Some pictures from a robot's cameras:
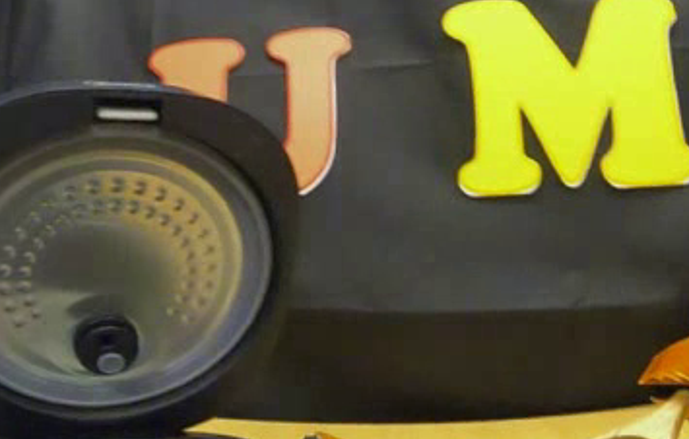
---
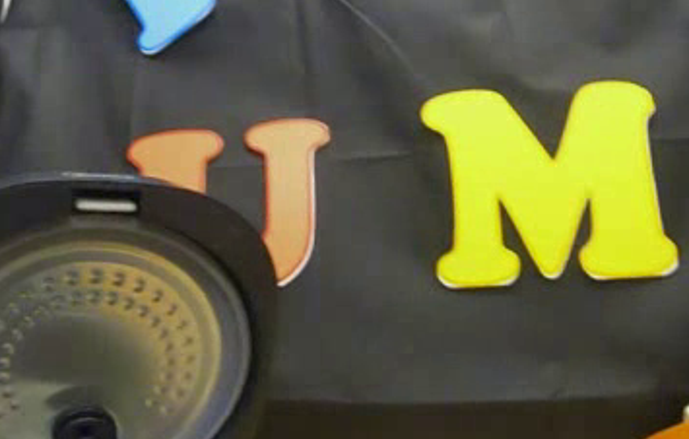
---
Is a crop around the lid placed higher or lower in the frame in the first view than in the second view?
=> higher
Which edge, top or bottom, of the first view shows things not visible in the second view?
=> bottom
